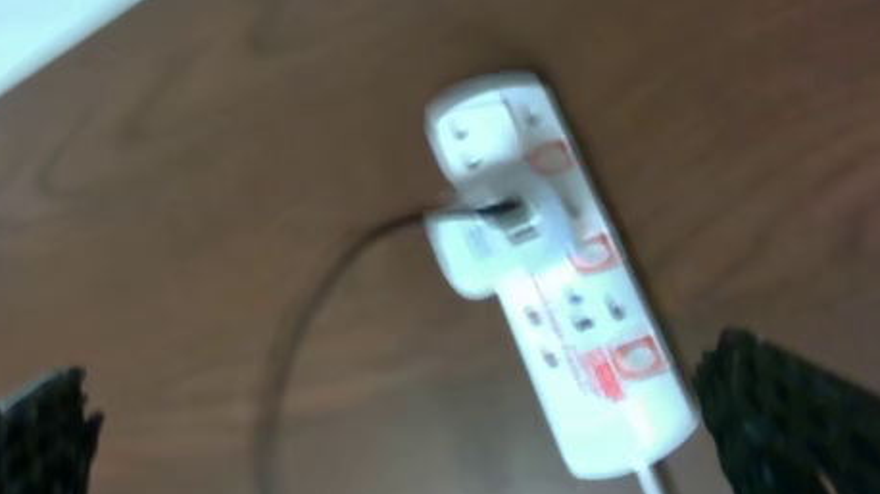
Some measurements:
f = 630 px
<question>What forward distance along the gripper's pointing direction separates the fingertips from the white adapter, in centimeters?</question>
<answer>18.3</answer>
<question>In which lateral direction, left or right, does the white adapter sit relative to the gripper?</question>
<answer>right</answer>
